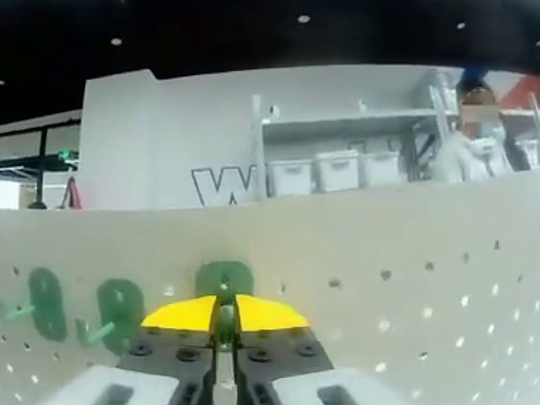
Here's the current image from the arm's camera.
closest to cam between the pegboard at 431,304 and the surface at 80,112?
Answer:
The pegboard at 431,304.
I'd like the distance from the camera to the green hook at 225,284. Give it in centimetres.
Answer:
Approx. 13.5 centimetres.
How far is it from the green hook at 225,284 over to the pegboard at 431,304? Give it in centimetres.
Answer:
Approx. 10.8 centimetres.
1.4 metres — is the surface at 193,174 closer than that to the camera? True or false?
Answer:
False.
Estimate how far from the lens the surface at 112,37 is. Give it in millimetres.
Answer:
Approx. 2000 millimetres.
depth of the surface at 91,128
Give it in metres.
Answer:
Approx. 2.468 metres.
